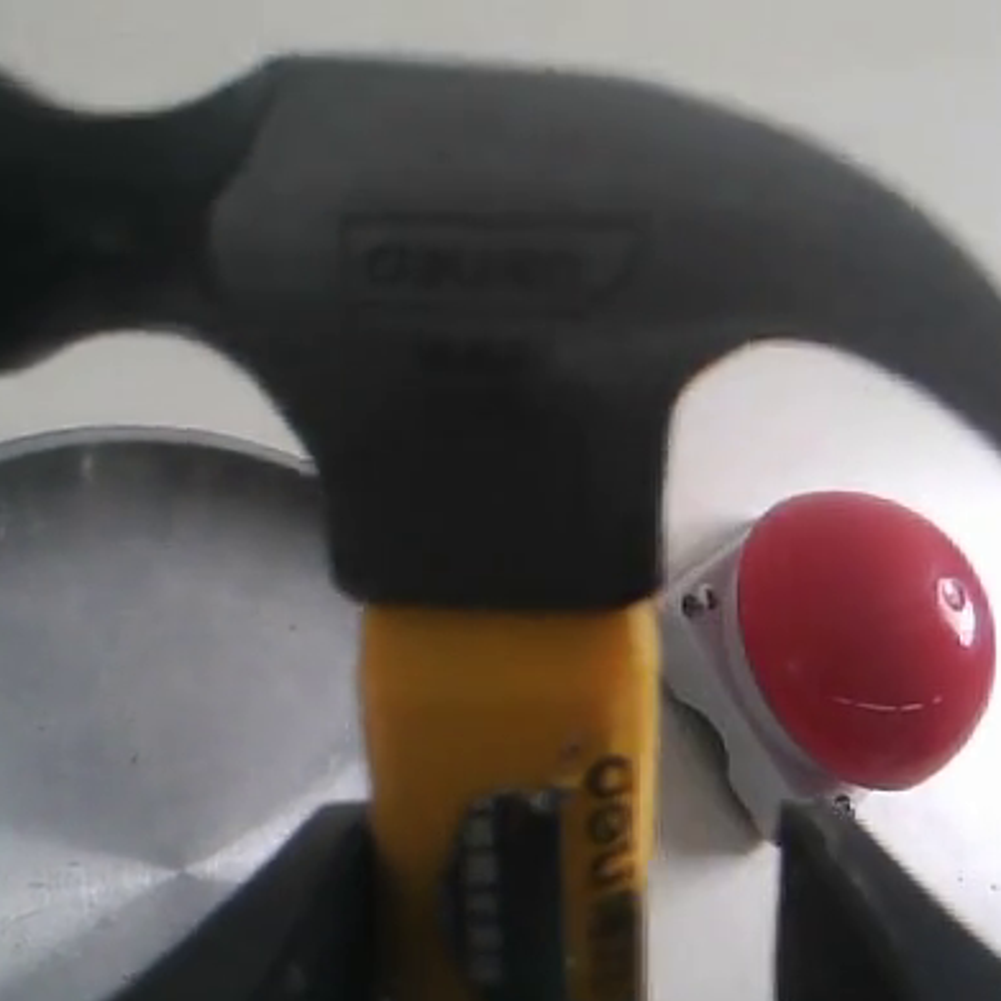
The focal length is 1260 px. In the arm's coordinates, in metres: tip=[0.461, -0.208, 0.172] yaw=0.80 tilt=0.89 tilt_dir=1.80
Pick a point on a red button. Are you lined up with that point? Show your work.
Red button: at (869, 633)
Where the gripper would land if lowered vertically: (75, 971)
Offset right in the image ≈ 0.178 m
Offset up in the image ≈ 0.089 m
Image right, in the arm's axes = (cos(yaw), sin(yaw)) = (cos(0.80), sin(0.80)) = (0.697, 0.717)
Image up, in the arm's axes = (-sin(yaw), cos(yaw)) = (-0.717, 0.697)
Move = offset right × image right + offset up × image up = 0.178 × (0.697, 0.717) + 0.089 × (-0.717, 0.697) = (0.060, 0.190) m
New position = tip + move = (0.461, -0.208) + (0.060, 0.190) = (0.521, -0.018) m
Length of the move = √(0.060² + 0.190²) = 0.199 m
Lined up (within 0.02 m)? 0.199 ≥ 0.02, so no
